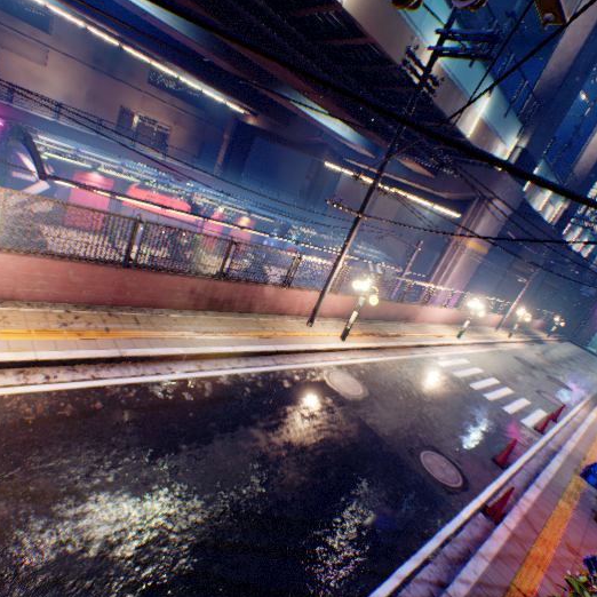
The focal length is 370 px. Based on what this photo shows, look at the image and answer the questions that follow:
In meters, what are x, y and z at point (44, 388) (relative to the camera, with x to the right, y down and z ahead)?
(-4.18, 1.49, 6.06)

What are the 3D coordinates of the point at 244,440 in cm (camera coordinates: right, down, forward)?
(-101, 267, 676)

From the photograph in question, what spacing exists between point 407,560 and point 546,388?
17.7 metres

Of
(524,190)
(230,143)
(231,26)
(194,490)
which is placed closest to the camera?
(194,490)

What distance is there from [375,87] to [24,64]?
132 ft

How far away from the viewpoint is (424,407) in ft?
36.4

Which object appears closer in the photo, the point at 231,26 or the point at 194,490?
the point at 194,490

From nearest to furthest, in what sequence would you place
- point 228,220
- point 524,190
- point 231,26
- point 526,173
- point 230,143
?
point 526,173, point 231,26, point 524,190, point 228,220, point 230,143

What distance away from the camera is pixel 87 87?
137 feet

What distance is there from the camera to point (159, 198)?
31.3 m

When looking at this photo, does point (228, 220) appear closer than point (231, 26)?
No

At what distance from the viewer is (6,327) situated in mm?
6720

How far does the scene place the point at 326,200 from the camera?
35.2ft

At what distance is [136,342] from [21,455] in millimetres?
3226

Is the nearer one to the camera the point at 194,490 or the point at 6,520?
the point at 6,520

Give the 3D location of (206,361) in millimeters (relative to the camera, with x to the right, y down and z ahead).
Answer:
(-2160, 1514, 8619)

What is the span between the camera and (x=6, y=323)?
22.4 ft

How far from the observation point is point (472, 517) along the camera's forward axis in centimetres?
730

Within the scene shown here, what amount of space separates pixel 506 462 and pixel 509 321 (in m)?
24.9

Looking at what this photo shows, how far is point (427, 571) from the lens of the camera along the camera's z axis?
223 inches

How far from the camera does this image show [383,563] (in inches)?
217

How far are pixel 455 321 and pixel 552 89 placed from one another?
1398 centimetres

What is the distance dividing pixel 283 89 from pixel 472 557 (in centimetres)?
2210
